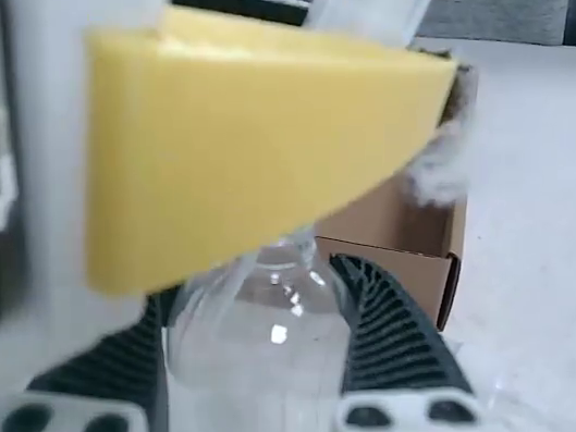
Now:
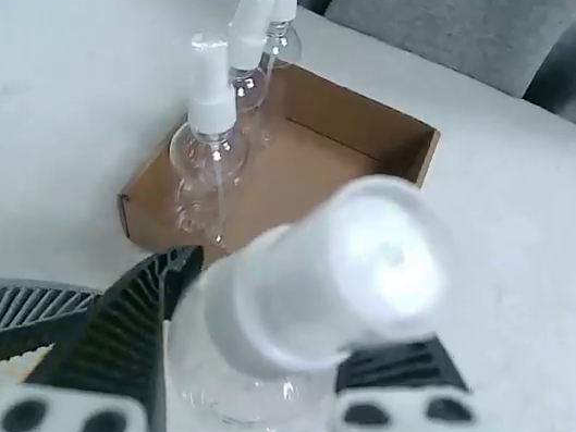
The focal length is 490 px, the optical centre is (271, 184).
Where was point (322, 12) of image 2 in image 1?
hidden
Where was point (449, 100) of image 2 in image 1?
[480, 67]
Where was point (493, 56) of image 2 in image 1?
[513, 6]
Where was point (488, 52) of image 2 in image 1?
[506, 4]
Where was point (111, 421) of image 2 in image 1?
on the gripper
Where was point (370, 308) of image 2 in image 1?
moved
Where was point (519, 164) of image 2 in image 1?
out of view
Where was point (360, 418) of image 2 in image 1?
on the gripper
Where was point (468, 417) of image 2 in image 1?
on the gripper
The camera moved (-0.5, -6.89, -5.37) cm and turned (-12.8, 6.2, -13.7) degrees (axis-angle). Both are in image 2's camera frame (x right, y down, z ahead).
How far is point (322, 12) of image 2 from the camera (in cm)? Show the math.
In image 1: hidden, so can't triangulate
Depth by eye: about 49.7 cm
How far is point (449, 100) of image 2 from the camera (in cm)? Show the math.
In image 1: (480, 67)
Lens distortion: small
With the camera's turn undone = (480, 67) rotated by (12.8, -6.2, 13.7) degrees = (467, 2)
Disparity in y = 2 - 100 = -98 px
Pixels from centre = 2 - 184 = -182 px
Depth = (focal length * move down - pixels from centre * move ahead) / disparity = (490 * (-6.89) - (-182) * (-5.37)) / (-98) = (-3376.1 - 977.34) / (-98) = -4353.44 / (-98) = 44.4 cm
